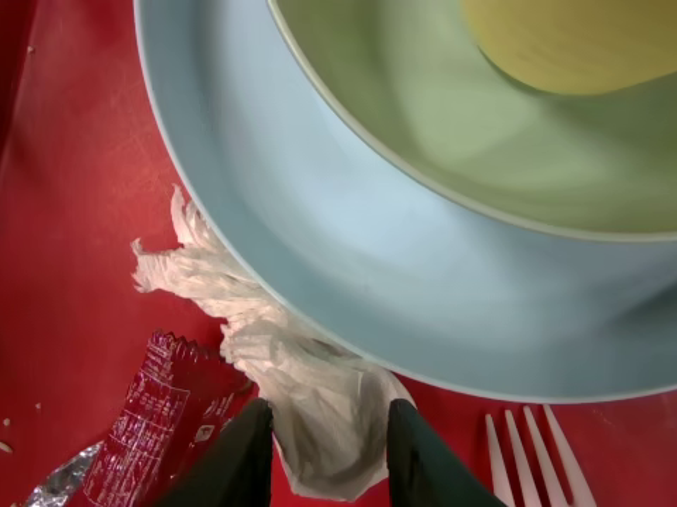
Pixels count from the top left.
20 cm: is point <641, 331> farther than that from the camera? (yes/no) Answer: no
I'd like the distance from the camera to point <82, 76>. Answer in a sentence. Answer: The z-distance from the camera to point <82, 76> is 12.5 cm.
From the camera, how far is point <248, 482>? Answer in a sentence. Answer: Point <248, 482> is at a depth of 7.9 cm.
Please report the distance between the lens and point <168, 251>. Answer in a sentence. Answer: Measured from the camera, point <168, 251> is 12.2 cm away.
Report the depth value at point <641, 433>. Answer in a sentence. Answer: The z-distance from the camera to point <641, 433> is 11.9 cm.
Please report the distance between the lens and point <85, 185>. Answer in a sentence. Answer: The distance between the lens and point <85, 185> is 12.6 cm.
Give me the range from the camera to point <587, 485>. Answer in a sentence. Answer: Seen from the camera, point <587, 485> lies at a depth of 11.7 cm.
